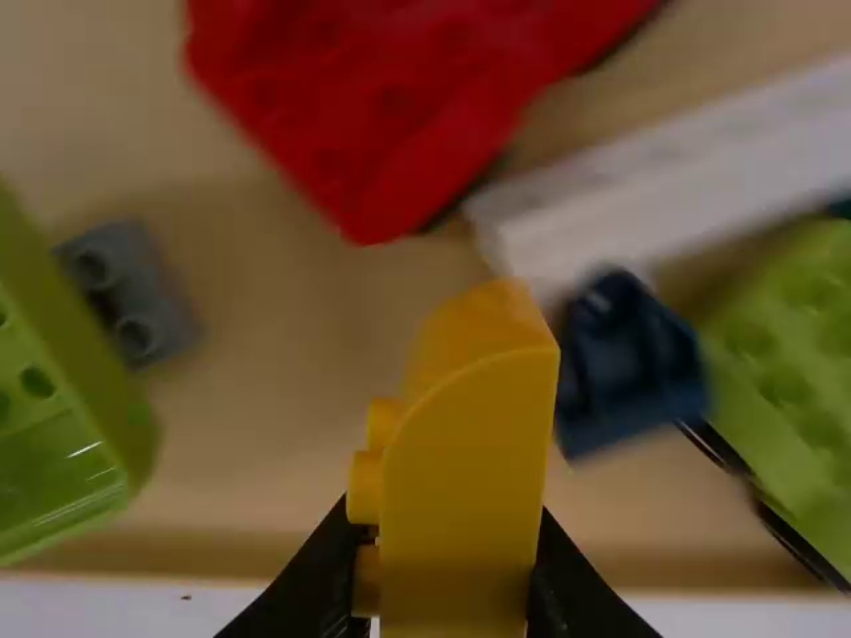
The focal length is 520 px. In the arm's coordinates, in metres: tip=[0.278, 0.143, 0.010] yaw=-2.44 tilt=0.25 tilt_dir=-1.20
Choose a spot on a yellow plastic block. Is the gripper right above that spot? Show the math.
Yellow plastic block: pixel (447, 479)
Going straight down, the gripper lands at: (439, 512)
Gap right in the picture ≈ 0.000 m
Gap up in the picture ≈ 0.020 m
Picture right, in the arm's axes = (cos(yaw), sin(yaw)) = (cos(-2.44), sin(-2.44)) = (-0.764, -0.645)
Picture up, in the arm's axes = (-sin(yaw), cos(yaw)) = (0.645, -0.764)
Move = gap right × picture right + gap up × picture up = 0.000 × (-0.764, -0.645) + 0.020 × (0.645, -0.764) = (0.013, -0.015) m
Target = tip + move = (0.278, 0.143) + (0.013, -0.015) = (0.291, 0.128) m
Distance to move = √(0.013² + (-0.015)²) = 0.01985 m
Lined up (within 0.02 m)? 0.01985 < 0.02, so yes
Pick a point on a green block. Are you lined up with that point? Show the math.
Green block: pixel (55, 451)
Going straight down, the gripper lands at: (439, 512)
Gap right in the picture ≈ -0.067 m
Gap up in the picture ≈ 0.012 m
Picture right, in the arm's axes = (cos(yaw), sin(yaw)) = (cos(-2.44), sin(-2.44)) = (-0.764, -0.645)
Picture up, in the arm's axes = (-sin(yaw), cos(yaw)) = (0.645, -0.764)
Move = gap right × picture right + gap up × picture up = -0.067 × (-0.764, -0.645) + 0.012 × (0.645, -0.764) = (0.059, 0.034) m
Target = tip + move = (0.278, 0.143) + (0.059, 0.034) = (0.337, 0.177) m
Distance to move = √(0.059² + 0.034²) = 0.068 m
Lined up (within 0.02 m)? 0.068 ≥ 0.02, so no
